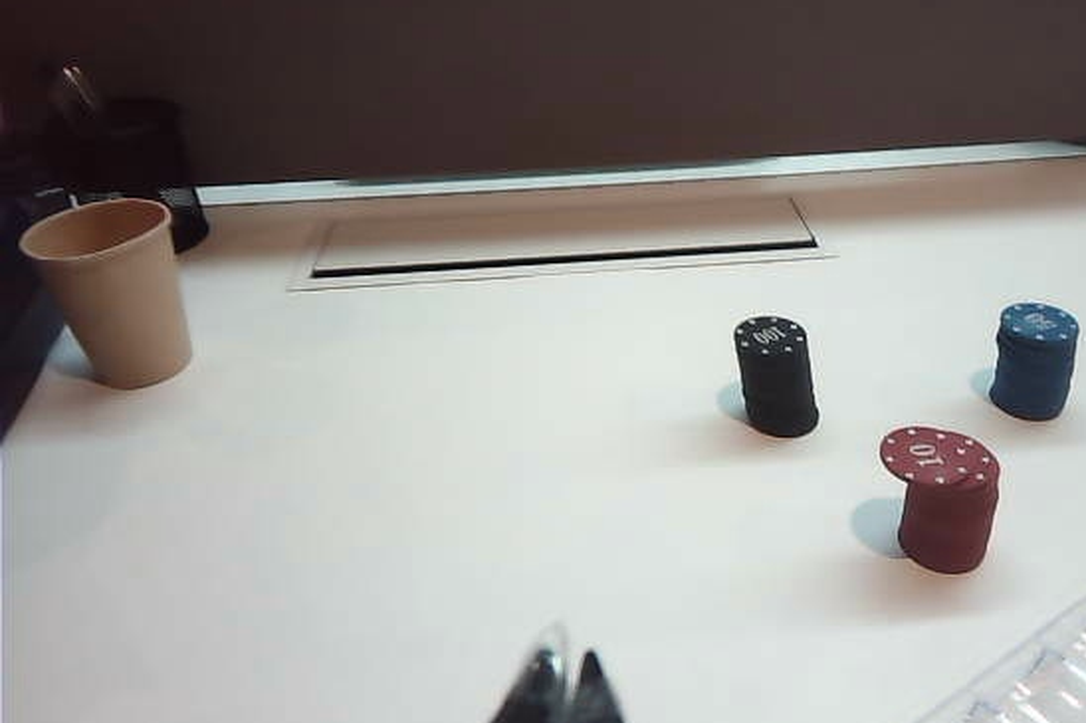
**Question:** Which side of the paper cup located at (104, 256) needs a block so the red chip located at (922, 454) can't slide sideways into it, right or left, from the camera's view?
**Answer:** right

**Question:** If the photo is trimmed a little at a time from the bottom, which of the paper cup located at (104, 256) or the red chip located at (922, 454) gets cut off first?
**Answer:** the red chip

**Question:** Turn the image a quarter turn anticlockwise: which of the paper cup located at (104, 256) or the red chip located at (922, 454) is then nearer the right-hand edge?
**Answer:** the red chip

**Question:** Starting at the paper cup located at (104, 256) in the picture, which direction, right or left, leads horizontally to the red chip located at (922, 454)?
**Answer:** right

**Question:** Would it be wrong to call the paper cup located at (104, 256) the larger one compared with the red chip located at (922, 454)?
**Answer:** no

